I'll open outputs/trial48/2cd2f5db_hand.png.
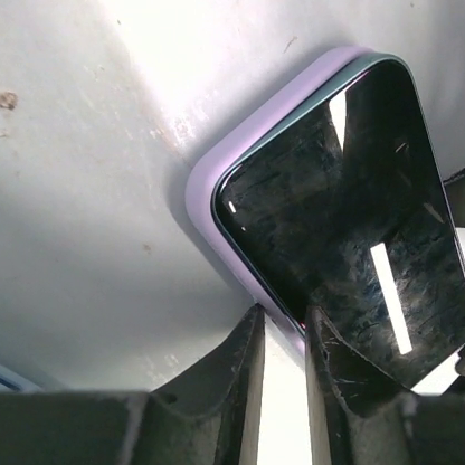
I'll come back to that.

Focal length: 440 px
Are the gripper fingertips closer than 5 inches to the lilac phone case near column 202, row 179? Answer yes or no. yes
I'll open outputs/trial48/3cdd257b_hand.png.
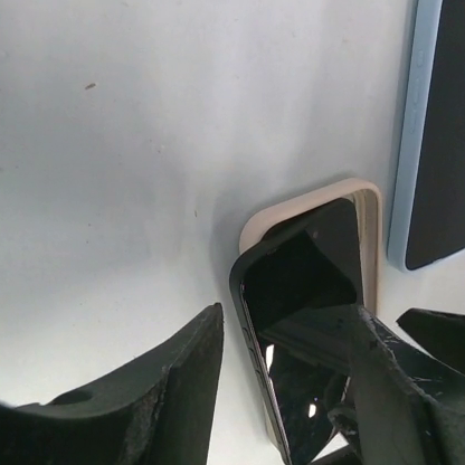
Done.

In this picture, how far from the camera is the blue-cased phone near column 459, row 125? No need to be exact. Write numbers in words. nine inches
